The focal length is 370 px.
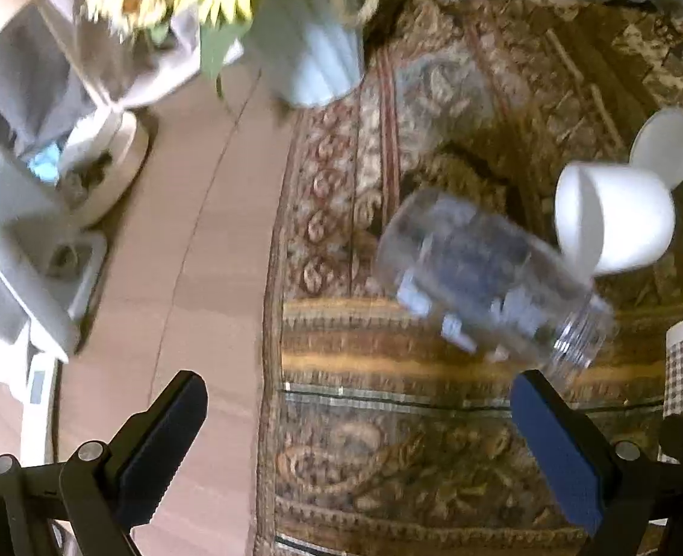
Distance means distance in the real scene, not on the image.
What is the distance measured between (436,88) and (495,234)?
0.705 feet

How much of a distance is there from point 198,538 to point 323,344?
6.75 inches

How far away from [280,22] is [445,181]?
183mm

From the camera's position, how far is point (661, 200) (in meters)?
0.15

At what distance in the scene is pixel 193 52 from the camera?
0.43 m

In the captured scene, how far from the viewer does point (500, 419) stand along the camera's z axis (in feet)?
0.61

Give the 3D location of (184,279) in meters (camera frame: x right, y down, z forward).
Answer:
(-0.133, 0.002, 0.294)

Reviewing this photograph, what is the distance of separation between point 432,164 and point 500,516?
9.81 inches

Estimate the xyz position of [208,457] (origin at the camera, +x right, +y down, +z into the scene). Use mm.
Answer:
(-93, 124, 224)

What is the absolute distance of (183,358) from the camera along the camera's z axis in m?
0.26

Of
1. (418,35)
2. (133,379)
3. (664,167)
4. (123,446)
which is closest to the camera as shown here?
(123,446)

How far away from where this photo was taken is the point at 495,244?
0.16m

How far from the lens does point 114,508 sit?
0.183 ft

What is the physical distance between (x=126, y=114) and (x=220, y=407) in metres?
0.41

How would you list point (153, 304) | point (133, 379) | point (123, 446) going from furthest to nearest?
point (153, 304) > point (133, 379) > point (123, 446)

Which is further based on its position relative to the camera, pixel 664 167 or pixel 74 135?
pixel 74 135

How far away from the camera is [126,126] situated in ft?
1.26

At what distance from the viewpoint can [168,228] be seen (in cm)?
32.8

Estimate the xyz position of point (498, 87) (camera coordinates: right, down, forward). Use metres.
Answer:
(0.145, -0.177, 0.290)

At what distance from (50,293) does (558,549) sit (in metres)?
0.43

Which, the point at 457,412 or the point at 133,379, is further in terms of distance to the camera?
the point at 133,379

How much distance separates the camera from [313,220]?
0.915 feet

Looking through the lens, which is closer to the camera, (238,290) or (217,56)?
(217,56)
